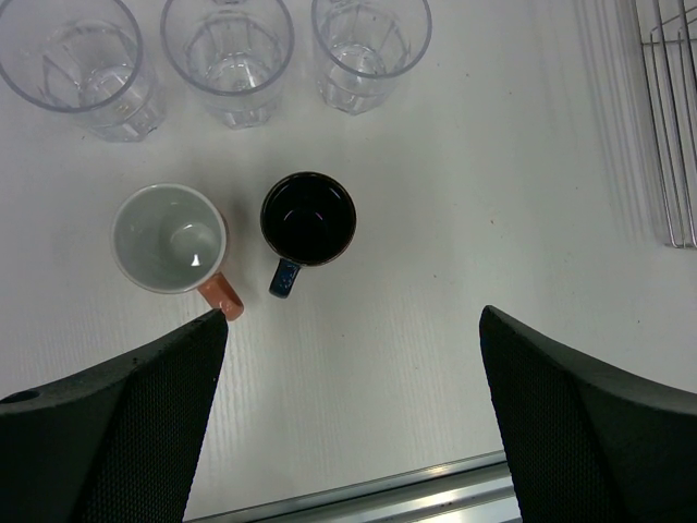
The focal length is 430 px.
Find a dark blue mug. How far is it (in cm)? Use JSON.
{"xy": [308, 211], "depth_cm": 34.2}
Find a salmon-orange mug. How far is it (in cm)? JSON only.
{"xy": [168, 229], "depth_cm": 32.5}
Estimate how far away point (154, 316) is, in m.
0.339
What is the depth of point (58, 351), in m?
0.326
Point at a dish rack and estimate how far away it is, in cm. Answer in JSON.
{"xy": [667, 21], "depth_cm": 42.6}
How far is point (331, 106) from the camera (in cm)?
37.1
